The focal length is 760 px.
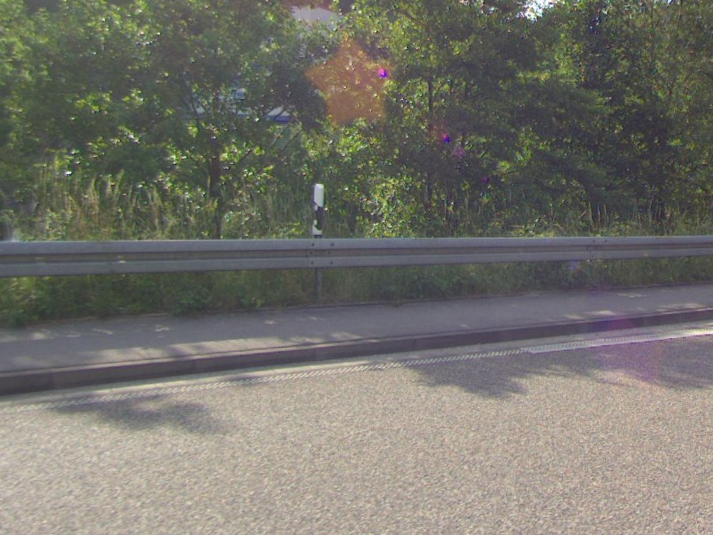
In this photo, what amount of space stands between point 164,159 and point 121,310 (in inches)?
159

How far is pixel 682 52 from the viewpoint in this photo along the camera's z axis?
2235 cm

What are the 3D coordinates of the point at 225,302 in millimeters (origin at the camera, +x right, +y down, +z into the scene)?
(-1309, 336, 8445)

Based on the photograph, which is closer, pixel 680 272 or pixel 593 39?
pixel 680 272

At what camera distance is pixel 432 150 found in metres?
13.6

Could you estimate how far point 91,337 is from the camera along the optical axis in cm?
714

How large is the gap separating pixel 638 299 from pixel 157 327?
18.3 ft

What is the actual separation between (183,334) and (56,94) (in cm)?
603

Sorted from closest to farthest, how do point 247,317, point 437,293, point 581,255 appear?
point 247,317 → point 437,293 → point 581,255

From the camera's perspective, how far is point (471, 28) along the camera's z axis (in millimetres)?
14243

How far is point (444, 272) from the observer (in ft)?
31.4

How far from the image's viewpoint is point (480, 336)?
783cm

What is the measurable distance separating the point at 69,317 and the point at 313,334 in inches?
90.3

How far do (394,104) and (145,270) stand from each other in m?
7.11

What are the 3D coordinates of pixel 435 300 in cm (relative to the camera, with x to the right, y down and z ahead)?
(92, 38, 887)

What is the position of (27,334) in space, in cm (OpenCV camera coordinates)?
(-271, 52, 724)

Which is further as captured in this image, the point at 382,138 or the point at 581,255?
the point at 382,138

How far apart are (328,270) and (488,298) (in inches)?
74.7

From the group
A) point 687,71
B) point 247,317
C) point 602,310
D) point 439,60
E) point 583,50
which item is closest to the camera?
point 247,317

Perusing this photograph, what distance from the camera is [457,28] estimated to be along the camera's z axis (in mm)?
14371

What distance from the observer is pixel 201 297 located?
8.43m

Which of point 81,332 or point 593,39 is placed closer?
point 81,332

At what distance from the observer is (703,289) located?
32.9 feet
